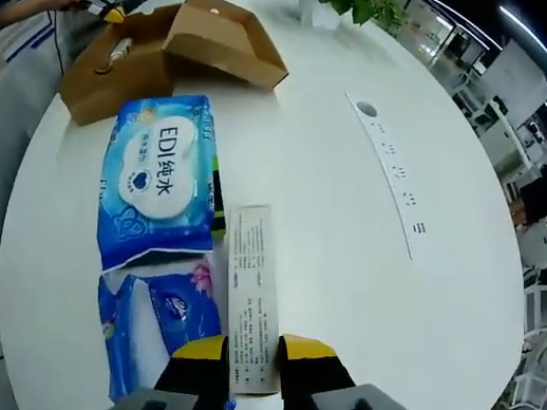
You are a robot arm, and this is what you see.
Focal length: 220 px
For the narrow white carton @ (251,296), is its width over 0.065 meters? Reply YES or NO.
NO
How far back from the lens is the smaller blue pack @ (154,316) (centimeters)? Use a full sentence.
The distance between the lens and the smaller blue pack @ (154,316) is 12.4 centimeters.
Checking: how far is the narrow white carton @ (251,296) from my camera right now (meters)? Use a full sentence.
The narrow white carton @ (251,296) has a depth from the camera of 0.126 meters.
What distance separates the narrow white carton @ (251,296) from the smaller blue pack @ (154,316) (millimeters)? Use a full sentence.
The segment joining the narrow white carton @ (251,296) and the smaller blue pack @ (154,316) has a length of 63 millimeters.
